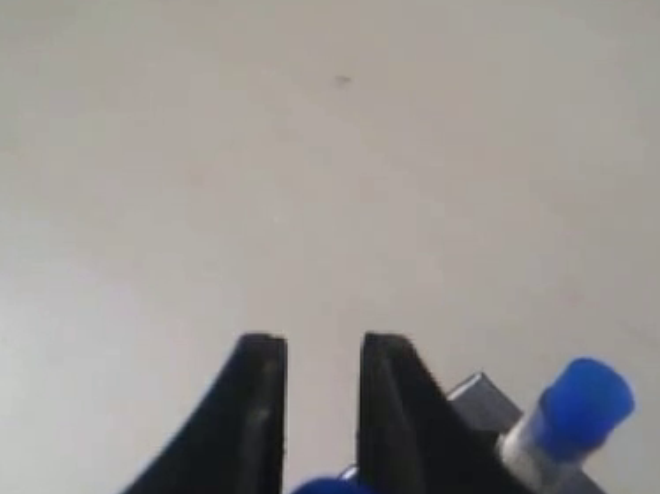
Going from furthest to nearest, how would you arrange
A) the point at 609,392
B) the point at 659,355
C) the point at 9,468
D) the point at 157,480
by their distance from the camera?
1. the point at 659,355
2. the point at 9,468
3. the point at 609,392
4. the point at 157,480

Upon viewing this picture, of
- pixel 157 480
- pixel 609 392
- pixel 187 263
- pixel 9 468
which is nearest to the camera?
pixel 157 480

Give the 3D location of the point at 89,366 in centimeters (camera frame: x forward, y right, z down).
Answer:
(28.8, -7.8, 3.8)

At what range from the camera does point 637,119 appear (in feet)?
1.196

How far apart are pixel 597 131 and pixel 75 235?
0.213m

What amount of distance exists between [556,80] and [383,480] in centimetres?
31.6

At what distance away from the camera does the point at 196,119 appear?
0.366 m

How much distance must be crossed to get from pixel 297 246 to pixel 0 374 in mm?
108

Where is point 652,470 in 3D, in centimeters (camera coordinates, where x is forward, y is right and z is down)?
(26.4, 9.4, 6.5)

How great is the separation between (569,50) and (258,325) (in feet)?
0.666

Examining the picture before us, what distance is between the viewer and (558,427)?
14.5cm

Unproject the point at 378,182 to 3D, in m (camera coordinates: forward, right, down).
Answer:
(0.341, 0.019, -0.025)

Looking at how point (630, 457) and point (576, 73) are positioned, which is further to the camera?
point (576, 73)

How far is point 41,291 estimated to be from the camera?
30.8 centimetres

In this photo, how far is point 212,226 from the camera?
12.85 inches

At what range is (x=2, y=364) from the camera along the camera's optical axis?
11.36 inches

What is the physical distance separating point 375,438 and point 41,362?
21.2cm

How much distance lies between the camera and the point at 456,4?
1.377ft

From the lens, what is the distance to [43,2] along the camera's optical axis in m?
0.424

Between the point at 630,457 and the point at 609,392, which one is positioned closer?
the point at 609,392

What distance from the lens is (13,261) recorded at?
1.038 ft

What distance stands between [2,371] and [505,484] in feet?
0.779

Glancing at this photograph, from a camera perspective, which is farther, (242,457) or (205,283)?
(205,283)
